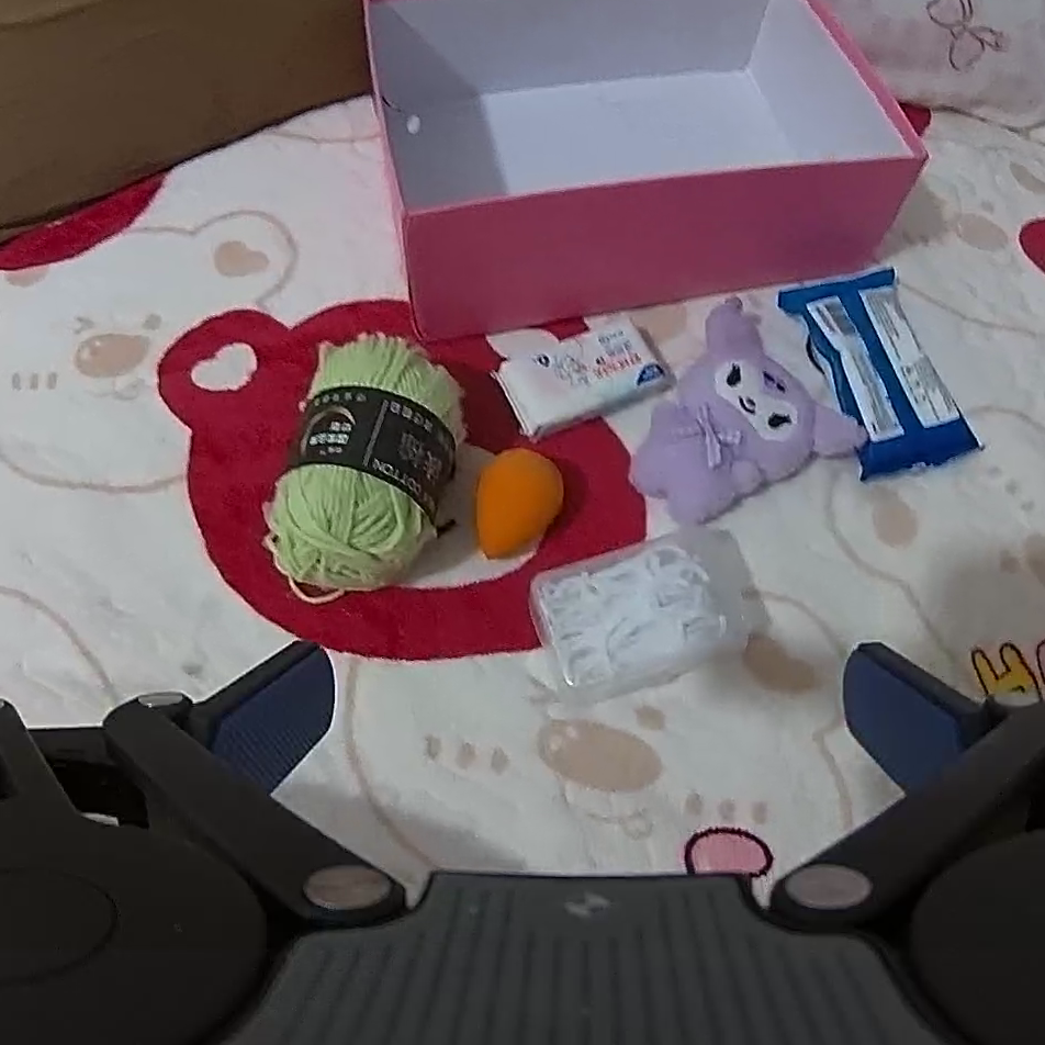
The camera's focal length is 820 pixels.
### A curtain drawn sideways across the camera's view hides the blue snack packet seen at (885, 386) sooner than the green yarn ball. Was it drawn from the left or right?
right

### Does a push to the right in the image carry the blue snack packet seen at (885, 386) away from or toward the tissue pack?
away from

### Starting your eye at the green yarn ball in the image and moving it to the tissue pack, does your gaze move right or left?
right

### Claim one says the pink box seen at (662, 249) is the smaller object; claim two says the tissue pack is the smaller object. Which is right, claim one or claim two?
claim two

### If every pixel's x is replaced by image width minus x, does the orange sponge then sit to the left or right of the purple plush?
right

